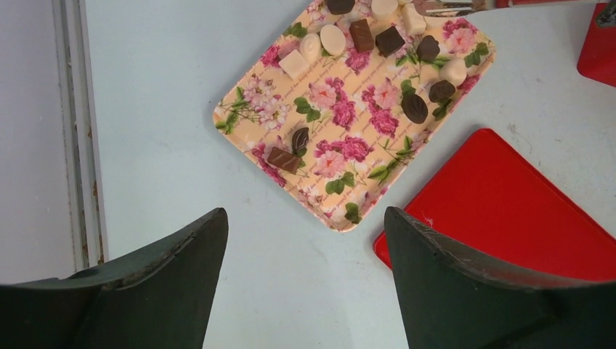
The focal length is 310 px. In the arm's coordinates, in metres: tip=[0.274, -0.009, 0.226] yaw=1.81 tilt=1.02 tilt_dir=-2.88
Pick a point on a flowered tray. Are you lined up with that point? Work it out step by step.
Flowered tray: at (250, 109)
Spot straight below the gripper: (312, 215)
Gap right in the image ≈ -0.075 m
Gap up in the image ≈ 0.126 m
Image right, in the arm's axes = (cos(yaw), sin(yaw)) = (cos(1.81), sin(1.81)) = (-0.237, 0.972)
Image up, in the arm's axes = (-sin(yaw), cos(yaw)) = (-0.972, -0.237)
Move = gap right × image right + gap up × image up = -0.075 × (-0.237, 0.972) + 0.126 × (-0.972, -0.237) = (-0.105, -0.103) m
Target = tip + move = (0.274, -0.009) + (-0.105, -0.103) = (0.169, -0.112) m
Distance to move = √((-0.105)² + (-0.103)²) = 0.147 m
Lined up (within 0.02 m)? 0.147 ≥ 0.02, so no
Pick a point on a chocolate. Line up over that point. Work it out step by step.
Chocolate: at (415, 108)
Spot straight below the gripper: (312, 215)
Gap right in the image ≈ 0.119 m
Gap up in the image ≈ 0.121 m
Image right, in the arm's axes = (cos(yaw), sin(yaw)) = (cos(1.81), sin(1.81)) = (-0.237, 0.972)
Image up, in the arm's axes = (-sin(yaw), cos(yaw)) = (-0.972, -0.237)
Move = gap right × image right + gap up × image up = 0.119 × (-0.237, 0.972) + 0.121 × (-0.972, -0.237) = (-0.146, 0.087) m
Target = tip + move = (0.274, -0.009) + (-0.146, 0.087) = (0.128, 0.078) m
Distance to move = √((-0.146)² + 0.087²) = 0.170 m
Lined up already (within 0.02 m)? 0.170 ≥ 0.02, so no
